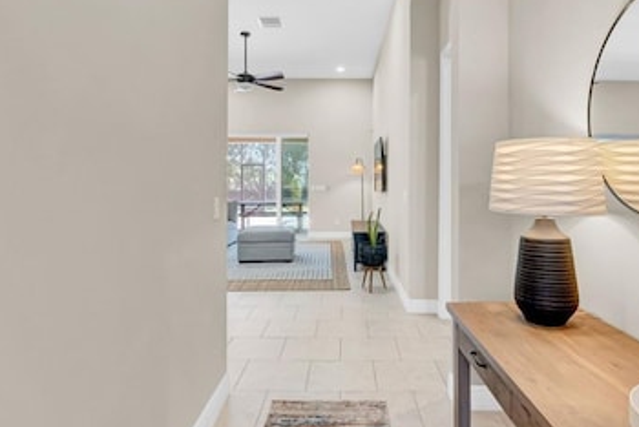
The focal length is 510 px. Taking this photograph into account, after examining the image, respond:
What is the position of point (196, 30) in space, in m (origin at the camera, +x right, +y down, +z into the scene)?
(-0.55, -0.83, 2.36)

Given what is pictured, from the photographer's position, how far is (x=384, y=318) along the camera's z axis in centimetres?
470

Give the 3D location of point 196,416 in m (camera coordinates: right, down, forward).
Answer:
(-0.55, 0.93, 2.36)

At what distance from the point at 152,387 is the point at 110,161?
0.82 metres

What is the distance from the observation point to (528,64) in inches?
98.2

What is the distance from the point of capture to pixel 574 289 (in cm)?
171

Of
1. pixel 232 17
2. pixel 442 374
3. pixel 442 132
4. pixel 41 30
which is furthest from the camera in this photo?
pixel 232 17

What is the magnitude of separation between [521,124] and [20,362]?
235cm

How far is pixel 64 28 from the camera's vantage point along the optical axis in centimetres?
127

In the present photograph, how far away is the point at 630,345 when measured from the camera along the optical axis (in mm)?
1526

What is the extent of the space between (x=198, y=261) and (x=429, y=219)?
298 centimetres

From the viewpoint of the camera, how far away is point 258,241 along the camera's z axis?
25.7ft

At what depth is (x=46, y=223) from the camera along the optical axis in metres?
1.19

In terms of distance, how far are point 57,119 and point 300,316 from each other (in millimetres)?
3778

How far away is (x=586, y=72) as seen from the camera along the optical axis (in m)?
1.97

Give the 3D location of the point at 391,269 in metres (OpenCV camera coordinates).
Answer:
(0.93, 0.70, 6.38)

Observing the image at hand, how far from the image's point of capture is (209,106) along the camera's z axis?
259 cm

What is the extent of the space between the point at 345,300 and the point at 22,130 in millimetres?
4605

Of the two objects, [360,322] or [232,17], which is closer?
[360,322]

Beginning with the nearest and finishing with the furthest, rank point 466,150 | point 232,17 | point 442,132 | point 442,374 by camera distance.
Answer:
1. point 466,150
2. point 442,374
3. point 442,132
4. point 232,17

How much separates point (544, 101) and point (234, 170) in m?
9.89

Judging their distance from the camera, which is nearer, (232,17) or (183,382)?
(183,382)
